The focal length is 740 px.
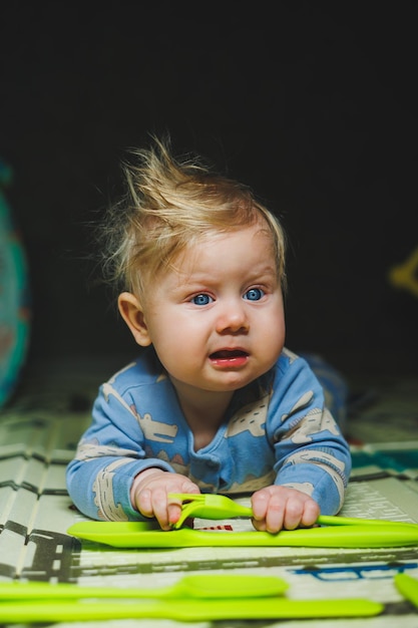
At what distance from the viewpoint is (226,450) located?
774 mm

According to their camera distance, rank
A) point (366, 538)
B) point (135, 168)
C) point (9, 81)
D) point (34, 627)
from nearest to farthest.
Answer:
1. point (34, 627)
2. point (366, 538)
3. point (135, 168)
4. point (9, 81)

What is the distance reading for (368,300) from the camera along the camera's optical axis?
6.16 feet

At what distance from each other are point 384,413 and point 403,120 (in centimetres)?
84

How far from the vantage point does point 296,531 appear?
65 centimetres

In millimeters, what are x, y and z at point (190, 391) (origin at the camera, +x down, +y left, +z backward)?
(82, 19, -781)

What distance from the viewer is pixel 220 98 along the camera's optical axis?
1.71 meters

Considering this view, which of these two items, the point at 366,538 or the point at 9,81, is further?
the point at 9,81

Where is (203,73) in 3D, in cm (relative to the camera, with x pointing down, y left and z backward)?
(-55, 1, -171)

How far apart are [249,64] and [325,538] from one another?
52.0 inches

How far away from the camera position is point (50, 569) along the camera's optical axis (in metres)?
0.60

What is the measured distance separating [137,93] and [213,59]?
191 mm

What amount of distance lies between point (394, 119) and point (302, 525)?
4.45 feet

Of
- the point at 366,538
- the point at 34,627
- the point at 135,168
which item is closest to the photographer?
the point at 34,627

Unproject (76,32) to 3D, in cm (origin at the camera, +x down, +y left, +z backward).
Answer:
(-63, 30, -166)

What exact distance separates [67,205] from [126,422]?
3.54ft

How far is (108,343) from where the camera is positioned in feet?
6.06

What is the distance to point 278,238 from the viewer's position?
0.75 metres

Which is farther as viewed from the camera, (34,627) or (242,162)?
(242,162)

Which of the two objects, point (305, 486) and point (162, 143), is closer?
point (305, 486)

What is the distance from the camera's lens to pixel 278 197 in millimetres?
1761

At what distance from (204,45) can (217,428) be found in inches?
46.0

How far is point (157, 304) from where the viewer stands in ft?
2.38
